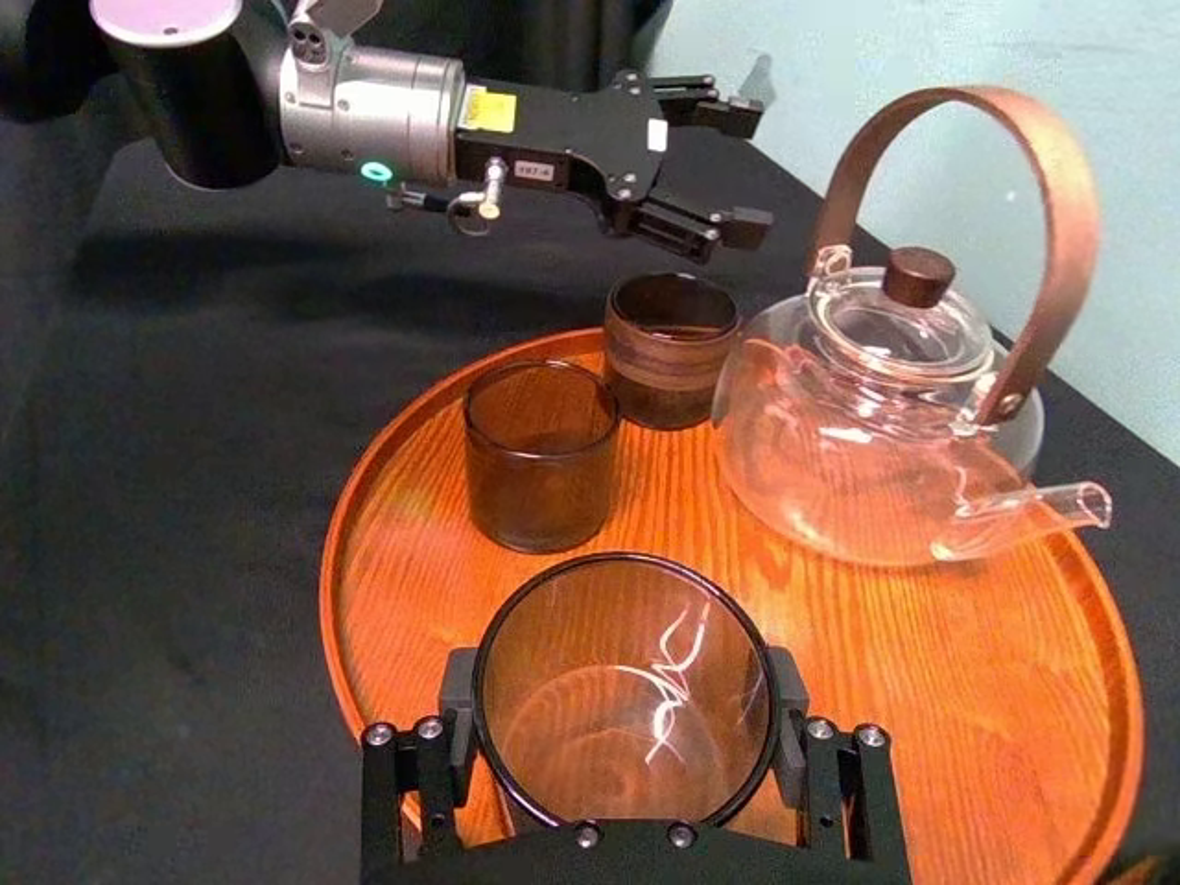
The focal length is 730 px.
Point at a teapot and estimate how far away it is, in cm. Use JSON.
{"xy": [878, 424], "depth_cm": 29.0}
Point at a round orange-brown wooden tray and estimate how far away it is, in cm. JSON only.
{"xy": [992, 664], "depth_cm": 28.8}
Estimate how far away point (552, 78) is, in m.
0.956
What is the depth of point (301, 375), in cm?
40.9
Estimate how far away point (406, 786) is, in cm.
15.1
